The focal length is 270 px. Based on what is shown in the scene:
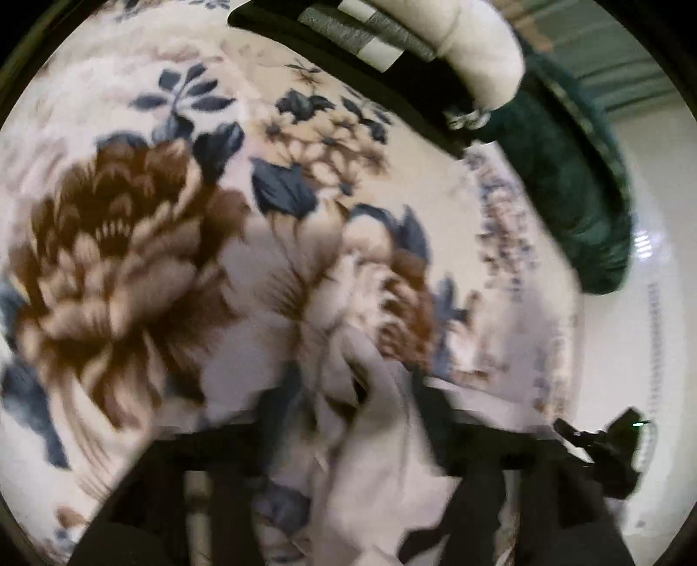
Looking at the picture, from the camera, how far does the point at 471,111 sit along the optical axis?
0.204m

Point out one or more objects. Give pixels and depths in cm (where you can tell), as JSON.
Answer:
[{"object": "pale garment", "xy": [370, 435]}, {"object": "floral bedspread", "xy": [130, 261], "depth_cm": 9.7}]

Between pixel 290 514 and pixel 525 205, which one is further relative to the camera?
pixel 525 205

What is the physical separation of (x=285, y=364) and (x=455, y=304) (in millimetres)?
170

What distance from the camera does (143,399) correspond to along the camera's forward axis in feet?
0.302

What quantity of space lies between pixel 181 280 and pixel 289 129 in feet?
0.412

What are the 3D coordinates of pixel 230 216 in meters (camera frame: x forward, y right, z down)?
(0.132, -0.066, -0.043)

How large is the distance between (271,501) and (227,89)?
10.86 inches

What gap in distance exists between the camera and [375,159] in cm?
20.0

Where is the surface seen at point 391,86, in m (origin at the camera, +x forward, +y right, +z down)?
(0.197, 0.041, -0.201)

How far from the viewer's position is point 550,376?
1.244 ft

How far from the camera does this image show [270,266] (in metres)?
0.143

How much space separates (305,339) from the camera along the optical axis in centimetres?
14.9

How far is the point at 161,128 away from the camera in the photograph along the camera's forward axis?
0.354 feet

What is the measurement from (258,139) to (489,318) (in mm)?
281

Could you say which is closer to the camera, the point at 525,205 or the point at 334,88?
the point at 334,88

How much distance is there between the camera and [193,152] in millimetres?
121

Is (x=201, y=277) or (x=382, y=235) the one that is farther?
(x=382, y=235)
